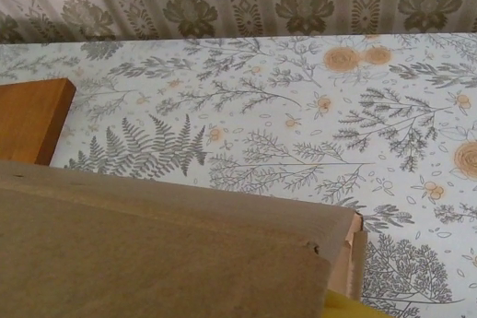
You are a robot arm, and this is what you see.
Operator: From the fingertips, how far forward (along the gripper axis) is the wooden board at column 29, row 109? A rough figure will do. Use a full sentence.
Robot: The gripper's remaining advance to be level with the wooden board at column 29, row 109 is 32 cm.
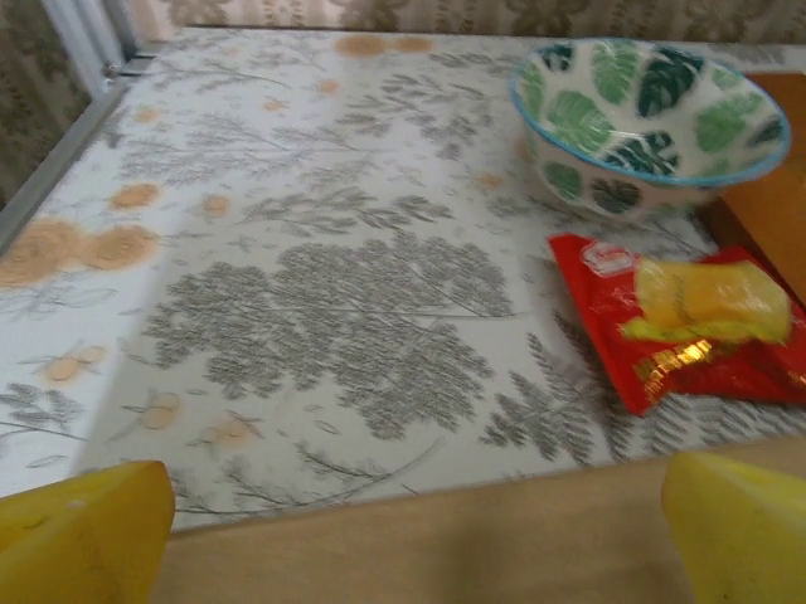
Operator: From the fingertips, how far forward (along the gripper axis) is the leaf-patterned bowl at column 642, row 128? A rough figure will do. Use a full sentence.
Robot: The gripper's remaining advance to be level with the leaf-patterned bowl at column 642, row 128 is 22 cm.
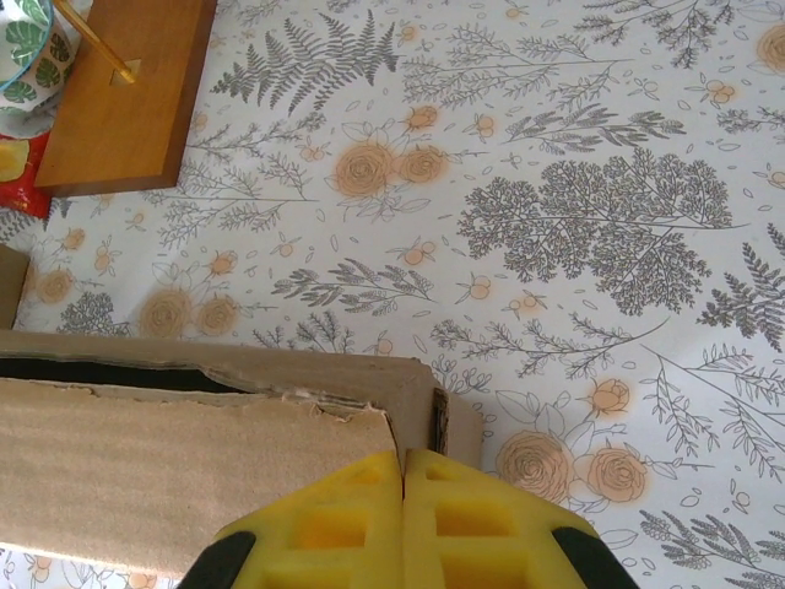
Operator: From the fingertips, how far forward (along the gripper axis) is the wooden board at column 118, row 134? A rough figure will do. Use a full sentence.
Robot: The gripper's remaining advance to be level with the wooden board at column 118, row 134 is 33 cm.
